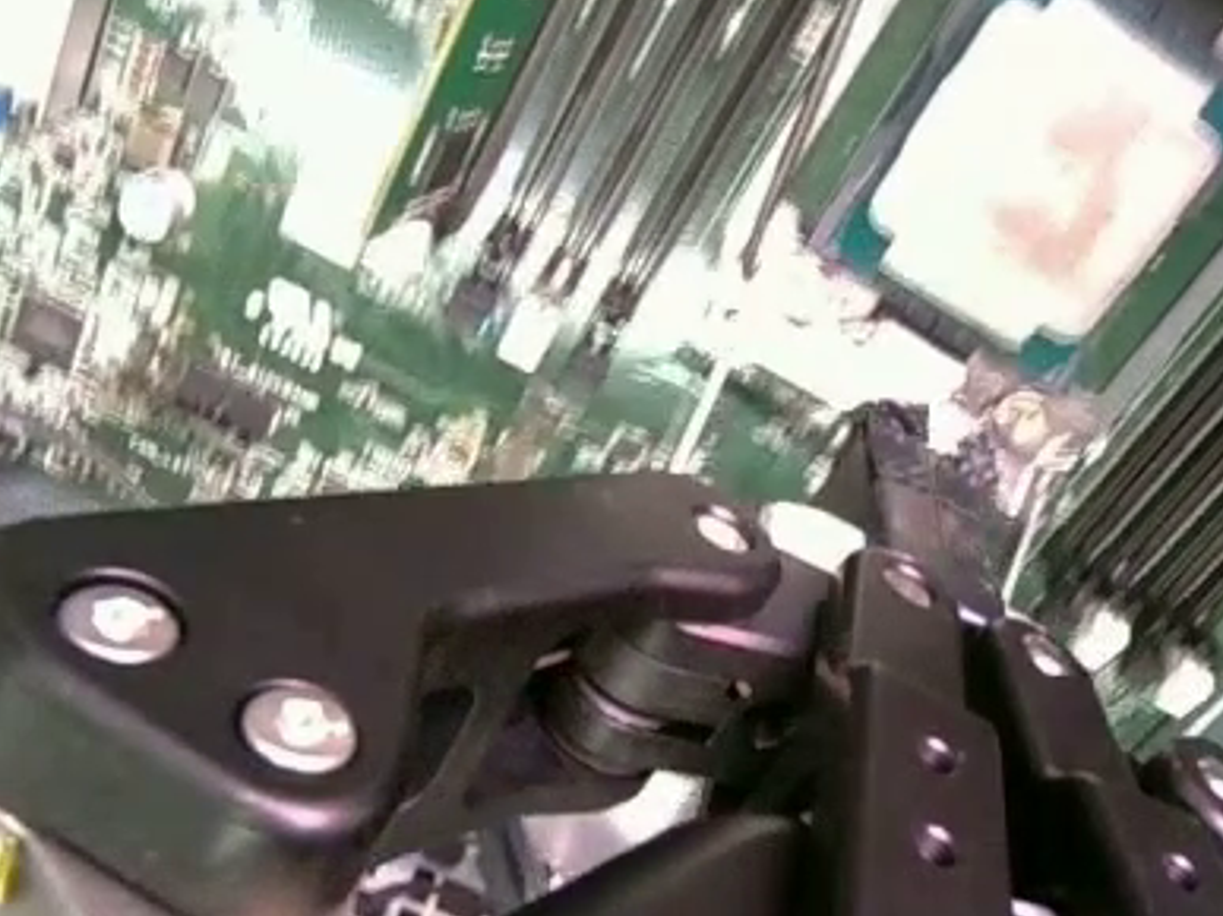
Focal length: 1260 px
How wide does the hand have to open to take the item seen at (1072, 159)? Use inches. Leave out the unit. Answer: 1.7
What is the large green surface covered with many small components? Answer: A circuit board
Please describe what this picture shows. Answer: A black robotic gripper with silver fasteners is positioned over a green circuit board that holds slots, small components and a bright, square-like part at the upper right.
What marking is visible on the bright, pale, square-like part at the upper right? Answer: Faint pinkish blotches
